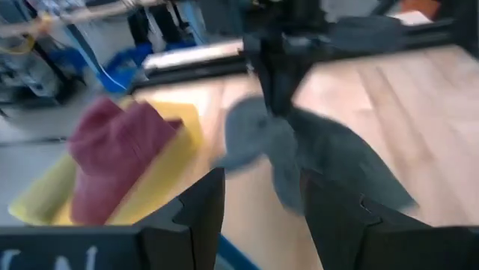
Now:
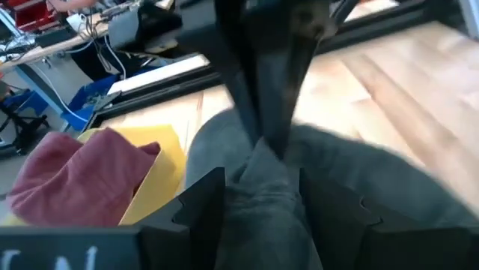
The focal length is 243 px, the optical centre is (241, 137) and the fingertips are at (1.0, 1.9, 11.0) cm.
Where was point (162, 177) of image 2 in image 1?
[182, 148]
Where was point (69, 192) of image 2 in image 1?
[111, 147]
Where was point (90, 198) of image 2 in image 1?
[126, 154]
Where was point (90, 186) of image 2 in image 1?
[127, 145]
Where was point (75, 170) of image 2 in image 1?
[117, 131]
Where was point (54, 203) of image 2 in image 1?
[99, 154]
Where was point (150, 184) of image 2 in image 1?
[171, 153]
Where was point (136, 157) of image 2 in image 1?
[163, 128]
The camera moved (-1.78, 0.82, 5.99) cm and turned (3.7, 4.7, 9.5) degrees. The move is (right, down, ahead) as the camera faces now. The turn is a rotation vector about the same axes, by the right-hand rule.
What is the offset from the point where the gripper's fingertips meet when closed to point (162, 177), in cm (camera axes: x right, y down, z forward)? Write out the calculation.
In image 1: (182, 148)
Lens distortion: small
With the camera's turn undone = (182, 148) rotated by (-3.7, -4.7, -9.5) degrees = (164, 176)
Disparity in x = 164 - 162 = 2 px, too small to triangulate
Depth by eye ≈ 31.7 cm
Right of the camera = (x - centre x) · depth / focal length = (162 - 241) · 31.7 / 243 = -10.3 cm
Down from the camera = (y - centre y) · depth / focal length = (177 - 137) · 31.7 / 243 = 5.2 cm
From the fingertips = (right, down, depth) - fingertips = (-10.3, 5.2, 31.7) - (1.0, 1.9, 11.0) = (-11.3, 3.3, 20.7) cm
If I closed now, would that point be between the fingertips? no
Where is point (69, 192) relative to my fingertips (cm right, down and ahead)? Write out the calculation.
In image 1: (111, 147)
Lens distortion: small
With the camera's turn undone = (111, 147) rotated by (-3.7, -4.7, -9.5) degrees = (88, 188)
Disparity in x = 88 - 69 = 19 px
Pixels from centre = 88 - 241 = -153 px
Depth = (focal length · move right - pixels from centre · move ahead) / disparity = (243 · (-1.78) - (-153) · 5.99) / 19 = (-432.54 - (-916.47)) / 19 = 483.93 / 19 = 25.5 cm
Right of the camera ≈ -18.3 cm
Down from the camera ≈ 5.8 cm
From the fingertips = (right, down, depth) - fingertips = (-18.3, 5.8, 25.5) - (1.0, 1.9, 11.0) = (-19.3, 3.9, 14.5) cm
If I closed now, would that point be between the fingertips? no
